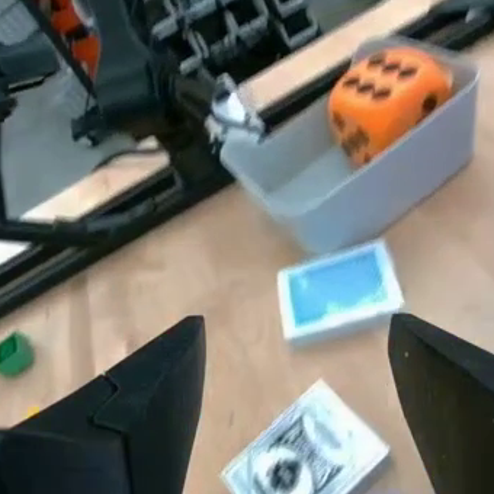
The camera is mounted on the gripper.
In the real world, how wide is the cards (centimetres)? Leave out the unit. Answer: 9.2
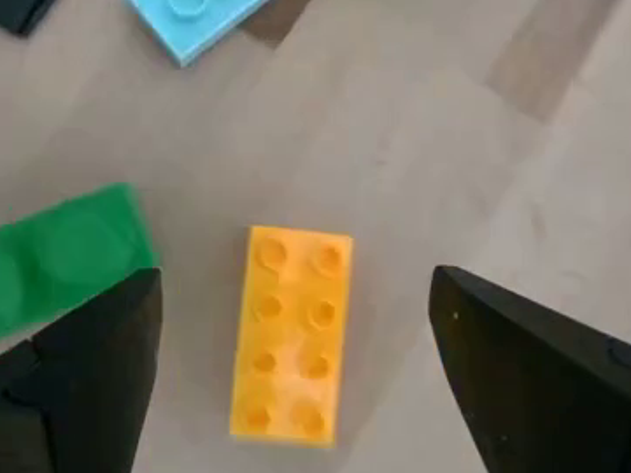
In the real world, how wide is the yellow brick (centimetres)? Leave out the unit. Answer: 3.1
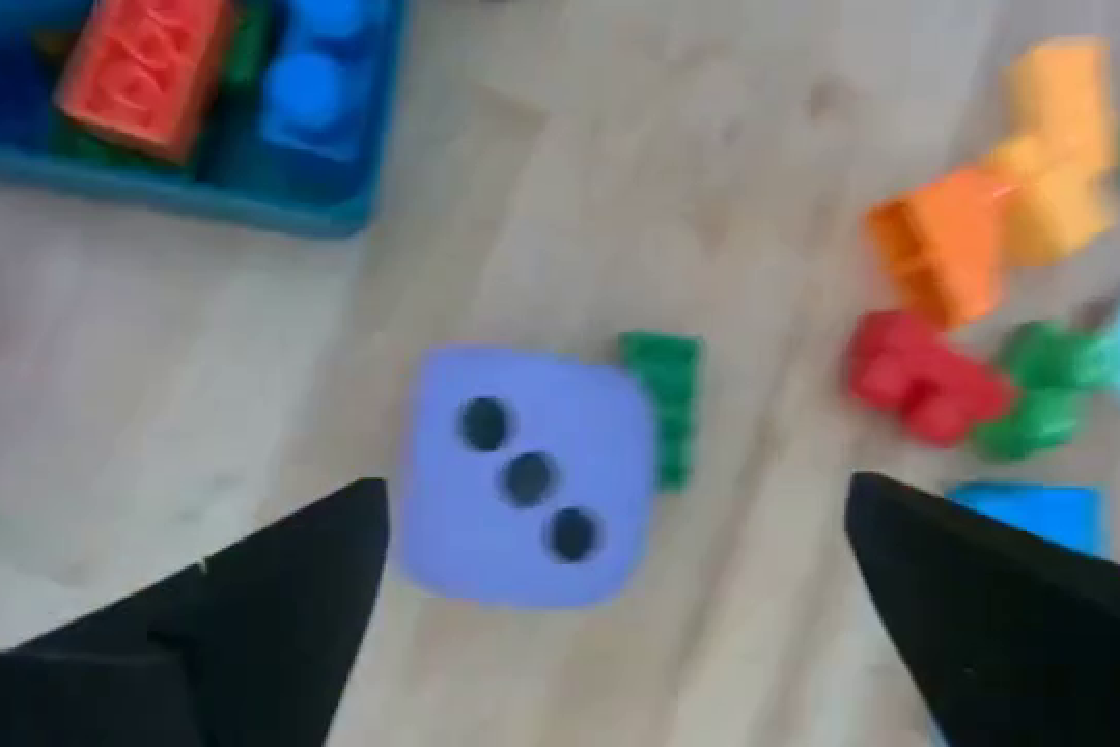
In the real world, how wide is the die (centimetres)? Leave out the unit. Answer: 7.7
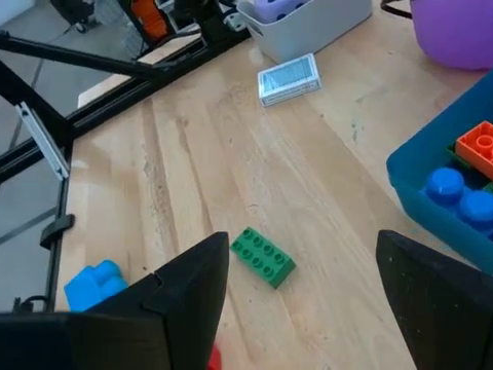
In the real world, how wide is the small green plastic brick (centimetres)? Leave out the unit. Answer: 3.2
